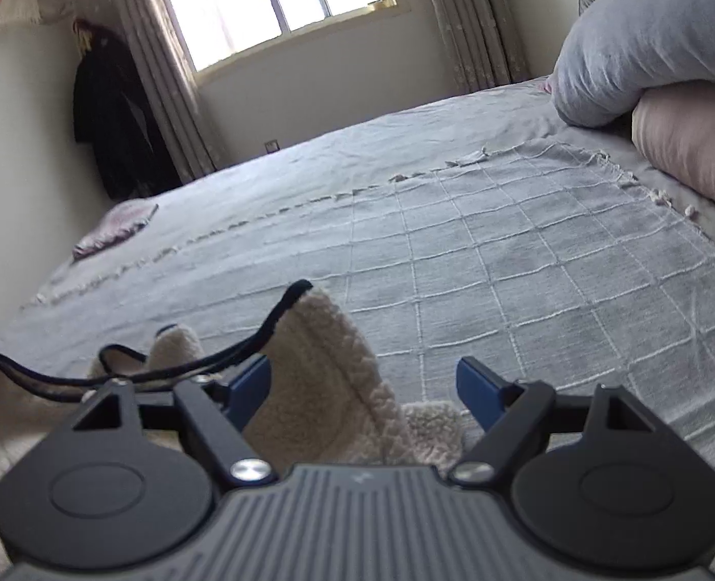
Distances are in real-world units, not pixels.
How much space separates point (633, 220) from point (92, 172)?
251.3 cm

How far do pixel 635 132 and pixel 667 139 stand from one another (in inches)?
3.12

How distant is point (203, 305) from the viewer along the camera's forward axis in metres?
0.476

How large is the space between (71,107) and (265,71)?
4.136ft

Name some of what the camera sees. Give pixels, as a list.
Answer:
- garment (320,366)

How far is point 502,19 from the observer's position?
165.2cm

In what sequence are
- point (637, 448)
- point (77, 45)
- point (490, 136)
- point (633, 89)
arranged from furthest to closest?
point (77, 45), point (490, 136), point (633, 89), point (637, 448)

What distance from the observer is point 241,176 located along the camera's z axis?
110.3cm

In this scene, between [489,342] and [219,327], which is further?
[219,327]

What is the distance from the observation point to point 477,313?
1.020 feet

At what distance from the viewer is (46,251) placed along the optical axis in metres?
1.453

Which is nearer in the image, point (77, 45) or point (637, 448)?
point (637, 448)

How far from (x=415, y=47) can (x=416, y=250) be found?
1.974m

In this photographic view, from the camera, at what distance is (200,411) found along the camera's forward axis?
0.076m

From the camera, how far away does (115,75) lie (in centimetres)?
162.3

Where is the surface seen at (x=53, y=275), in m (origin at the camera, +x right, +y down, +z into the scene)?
(-1.001, -0.035, 0.951)

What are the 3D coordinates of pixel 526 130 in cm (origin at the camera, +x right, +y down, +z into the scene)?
(34.0, -31.6, 65.6)

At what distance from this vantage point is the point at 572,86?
1.733ft
